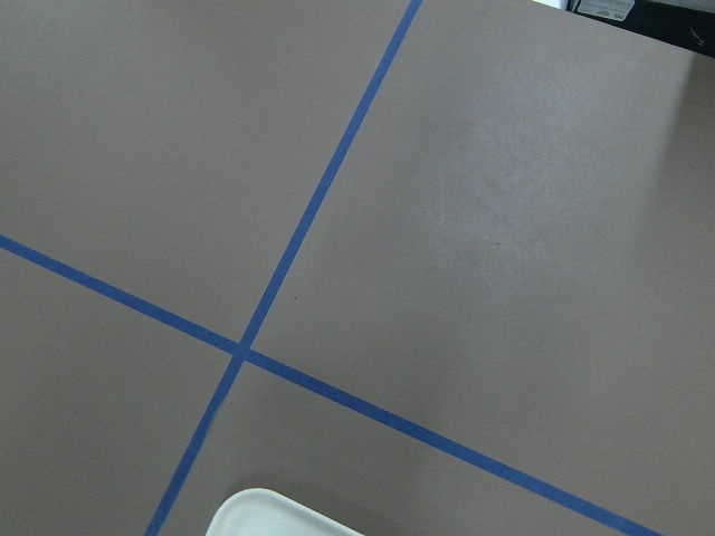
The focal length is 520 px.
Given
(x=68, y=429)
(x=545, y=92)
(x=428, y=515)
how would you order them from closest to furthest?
(x=428, y=515) < (x=68, y=429) < (x=545, y=92)

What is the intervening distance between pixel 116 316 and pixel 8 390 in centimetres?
10.4

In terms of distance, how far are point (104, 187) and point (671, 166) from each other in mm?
494

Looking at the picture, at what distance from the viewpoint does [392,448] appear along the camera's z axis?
39.3 cm

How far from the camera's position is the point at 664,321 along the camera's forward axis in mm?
405

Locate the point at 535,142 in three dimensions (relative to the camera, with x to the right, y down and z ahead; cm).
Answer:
(15.5, -10.8, 44.9)

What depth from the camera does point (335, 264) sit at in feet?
1.415

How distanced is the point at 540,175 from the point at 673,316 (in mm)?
154

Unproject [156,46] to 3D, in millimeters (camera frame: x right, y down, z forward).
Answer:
(-193, -211, 494)

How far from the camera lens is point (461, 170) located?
0.446m

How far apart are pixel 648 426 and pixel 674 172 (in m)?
0.212

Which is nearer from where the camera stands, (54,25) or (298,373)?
(298,373)

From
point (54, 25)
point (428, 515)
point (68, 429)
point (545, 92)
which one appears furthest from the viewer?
point (54, 25)

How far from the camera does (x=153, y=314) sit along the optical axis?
429 millimetres

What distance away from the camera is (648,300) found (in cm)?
41.0

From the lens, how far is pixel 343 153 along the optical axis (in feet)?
1.495

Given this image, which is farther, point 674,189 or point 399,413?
point 674,189

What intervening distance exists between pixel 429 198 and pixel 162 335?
25.1 cm

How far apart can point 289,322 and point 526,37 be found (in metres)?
0.337

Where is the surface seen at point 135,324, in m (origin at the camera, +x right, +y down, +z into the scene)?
(-0.184, 0.048, 0.427)

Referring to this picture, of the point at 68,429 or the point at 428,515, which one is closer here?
the point at 428,515

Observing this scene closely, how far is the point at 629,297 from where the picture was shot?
0.412 meters

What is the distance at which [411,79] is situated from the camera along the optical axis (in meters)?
0.470
